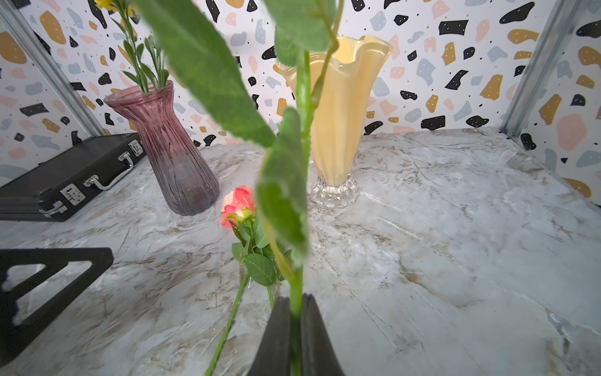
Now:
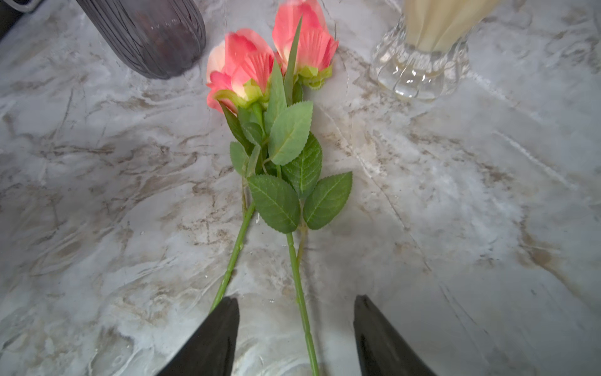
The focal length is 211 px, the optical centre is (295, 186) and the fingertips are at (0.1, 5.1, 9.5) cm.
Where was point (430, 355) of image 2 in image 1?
[360, 349]
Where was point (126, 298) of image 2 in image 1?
[153, 357]
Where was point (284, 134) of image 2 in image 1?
[264, 231]
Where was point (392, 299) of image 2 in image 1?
[334, 318]
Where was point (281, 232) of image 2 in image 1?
[263, 285]
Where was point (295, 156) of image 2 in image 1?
[270, 241]
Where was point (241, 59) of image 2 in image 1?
[240, 198]
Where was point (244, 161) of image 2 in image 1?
[240, 251]
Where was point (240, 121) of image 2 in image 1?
[239, 229]
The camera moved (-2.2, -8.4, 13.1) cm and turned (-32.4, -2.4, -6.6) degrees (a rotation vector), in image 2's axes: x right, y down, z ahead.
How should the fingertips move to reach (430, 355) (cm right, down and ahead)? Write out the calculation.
In image 1: (360, 349)
Lens distortion: small
With the camera's turn undone = (360, 349) rotated by (32.4, 2.4, 6.6) degrees = (346, 212)
Parallax in y = 212 - 355 = -143 px
Pixels from centre = 212 - 186 = 26 px
Depth = (focal length · move down - pixels from centre · move ahead) / parallax = (211 · (-8.4) - 26 · 13.1) / (-143) = (-1772.4 - 340.6) / (-143) = -2113 / (-143) = 14.8 cm
Right of the camera ≈ 9.5 cm
Down from the camera ≈ 11.1 cm
Offset = (right, down, depth) - fingertips = (9.5, 11.1, 14.8) - (0.1, 5.1, 9.5) = (9.4, 6.0, 5.3) cm
Would the fingertips close on that exact spot? no
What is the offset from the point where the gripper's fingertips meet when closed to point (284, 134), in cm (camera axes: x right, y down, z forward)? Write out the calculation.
In image 1: (264, 231)
Lens distortion: small, but non-square pixels can throw off triangulation
Estimated depth ≈ 16.6 cm
Right of the camera ≈ -0.9 cm
Down from the camera ≈ -3.8 cm
Offset = (right, down, depth) - fingertips = (-0.9, -3.8, 16.6) - (0.1, 5.1, 9.5) = (-1.0, -8.9, 7.1) cm
Would the fingertips close on that exact spot? no
